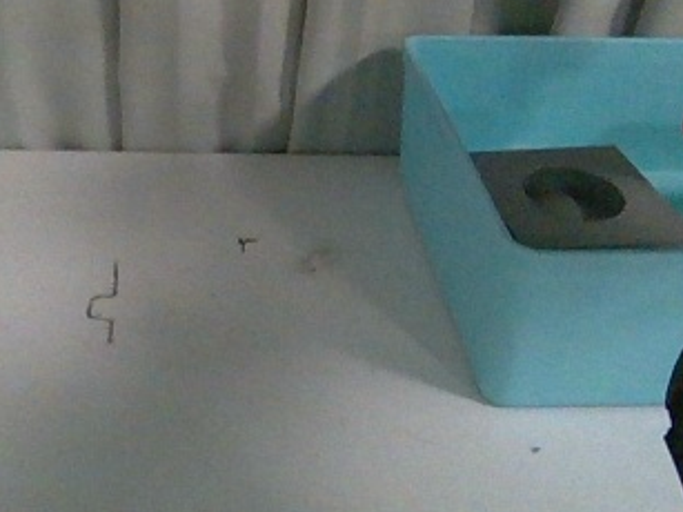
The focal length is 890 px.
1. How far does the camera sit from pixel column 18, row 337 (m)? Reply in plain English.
Pixel column 18, row 337 is at a depth of 0.469 m.
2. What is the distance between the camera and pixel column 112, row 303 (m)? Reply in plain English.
Pixel column 112, row 303 is at a depth of 0.498 m.
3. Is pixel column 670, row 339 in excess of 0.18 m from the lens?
Yes.
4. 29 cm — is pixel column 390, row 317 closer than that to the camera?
No.
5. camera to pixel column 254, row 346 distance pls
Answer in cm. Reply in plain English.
Looking through the camera, pixel column 254, row 346 is about 48.6 cm away.
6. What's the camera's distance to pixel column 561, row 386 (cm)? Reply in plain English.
The distance from the camera to pixel column 561, row 386 is 46.1 cm.
